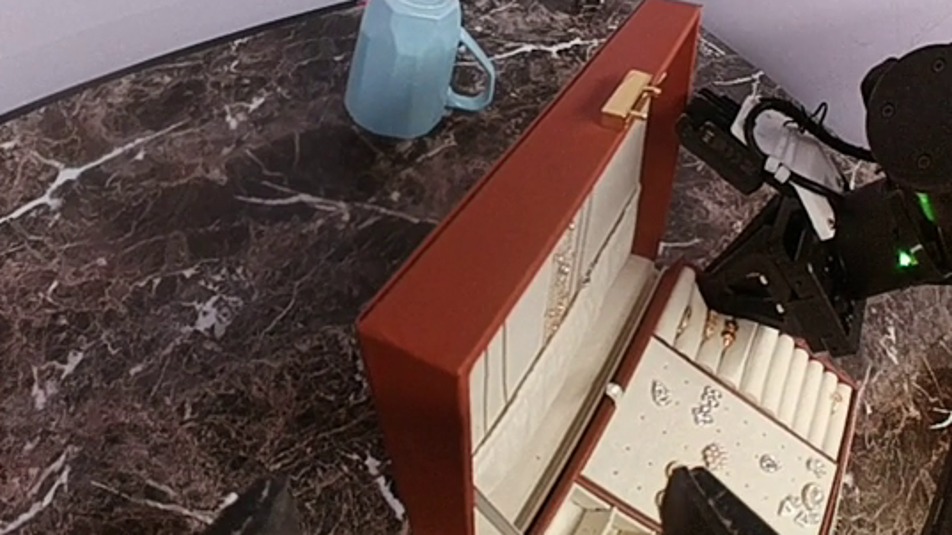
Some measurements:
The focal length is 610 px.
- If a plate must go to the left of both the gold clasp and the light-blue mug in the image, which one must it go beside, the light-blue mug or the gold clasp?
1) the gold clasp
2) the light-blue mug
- 2
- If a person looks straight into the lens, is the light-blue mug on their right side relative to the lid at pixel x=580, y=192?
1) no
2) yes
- 2
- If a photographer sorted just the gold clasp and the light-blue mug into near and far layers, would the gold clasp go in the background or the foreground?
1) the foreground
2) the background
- 1
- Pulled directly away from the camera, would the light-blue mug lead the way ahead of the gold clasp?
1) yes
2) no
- 1
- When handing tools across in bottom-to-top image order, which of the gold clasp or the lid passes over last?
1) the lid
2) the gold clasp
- 2
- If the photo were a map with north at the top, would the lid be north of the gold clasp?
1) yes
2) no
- 2
